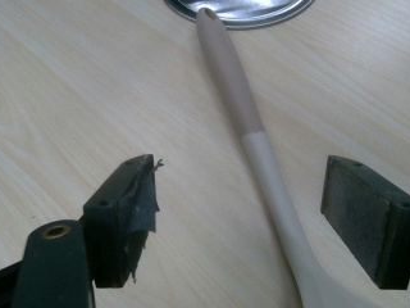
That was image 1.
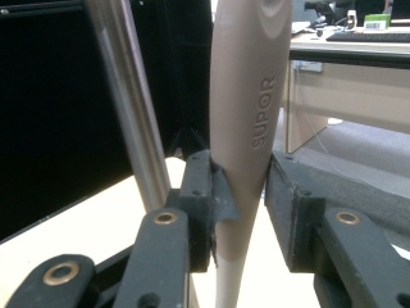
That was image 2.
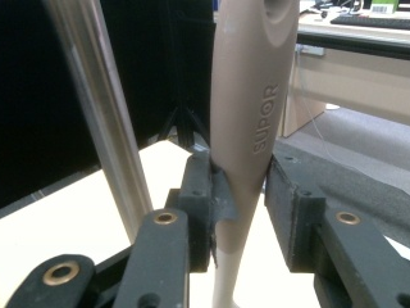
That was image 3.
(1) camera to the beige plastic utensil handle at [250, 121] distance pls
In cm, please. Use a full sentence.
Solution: The distance between the lens and the beige plastic utensil handle at [250, 121] is 8.5 cm.
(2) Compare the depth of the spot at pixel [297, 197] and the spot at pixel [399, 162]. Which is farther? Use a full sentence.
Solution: Comparing the spot at pixel [399, 162] and the spot at pixel [297, 197], the more distant object is the spot at pixel [399, 162].
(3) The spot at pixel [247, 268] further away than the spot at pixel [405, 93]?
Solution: Nope
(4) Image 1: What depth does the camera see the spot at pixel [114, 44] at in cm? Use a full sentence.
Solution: The camera is separated from the spot at pixel [114, 44] by 22.2 cm.
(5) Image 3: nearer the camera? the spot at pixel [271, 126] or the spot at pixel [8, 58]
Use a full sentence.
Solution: Depth-wise, of the spot at pixel [271, 126] and the spot at pixel [8, 58], the nearer is the spot at pixel [271, 126].
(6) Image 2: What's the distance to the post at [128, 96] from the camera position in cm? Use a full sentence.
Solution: The post at [128, 96] lies at roughly 13.5 cm from the camera.
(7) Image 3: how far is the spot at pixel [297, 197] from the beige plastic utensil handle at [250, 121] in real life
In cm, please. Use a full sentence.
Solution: The actual distance between the beige plastic utensil handle at [250, 121] and the spot at pixel [297, 197] is close to 2.7 cm.
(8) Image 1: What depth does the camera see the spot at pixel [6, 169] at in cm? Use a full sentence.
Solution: From where the picture was taken, the spot at pixel [6, 169] is about 18.1 cm away.
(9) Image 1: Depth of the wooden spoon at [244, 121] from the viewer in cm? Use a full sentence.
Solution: By my estimate, the wooden spoon at [244, 121] is 17.9 cm from the camera.
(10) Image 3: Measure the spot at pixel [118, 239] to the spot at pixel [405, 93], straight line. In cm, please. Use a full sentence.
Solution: Going straight from the spot at pixel [118, 239] to the spot at pixel [405, 93] covers 149.8 cm.
